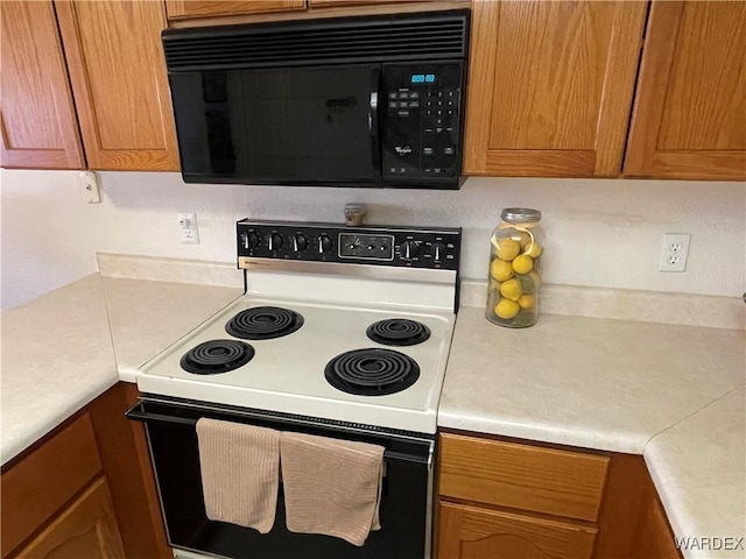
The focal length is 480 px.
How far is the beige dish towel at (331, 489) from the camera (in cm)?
103.4
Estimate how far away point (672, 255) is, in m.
1.317
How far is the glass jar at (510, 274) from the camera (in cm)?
131.2
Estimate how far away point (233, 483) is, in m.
1.091
